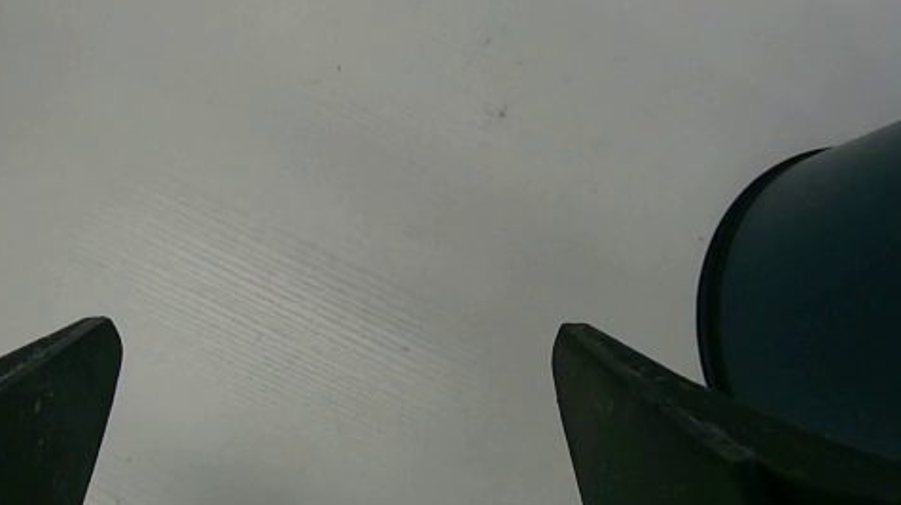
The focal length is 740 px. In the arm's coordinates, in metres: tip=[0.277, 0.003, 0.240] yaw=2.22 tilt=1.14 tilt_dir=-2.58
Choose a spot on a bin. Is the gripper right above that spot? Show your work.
Bin: at (864, 278)
Spot straight below the gripper: (270, 396)
Gap right in the picture ≈ 0.239 m
Gap up in the picture ≈ 0.044 m
Picture right, in the arm's axes = (cos(yaw), sin(yaw)) = (cos(2.22), sin(2.22)) = (-0.605, 0.797)
Picture up, in the arm's axes = (-sin(yaw), cos(yaw)) = (-0.797, -0.605)
Move = gap right × picture right + gap up × picture up = 0.239 × (-0.605, 0.797) + 0.044 × (-0.797, -0.605) = (-0.180, 0.164) m
Target = tip + move = (0.277, 0.003) + (-0.180, 0.164) = (0.097, 0.167) m
Distance to move = √((-0.180)² + 0.164²) = 0.244 m
Lined up (within 0.02 m)? 0.244 ≥ 0.02, so no
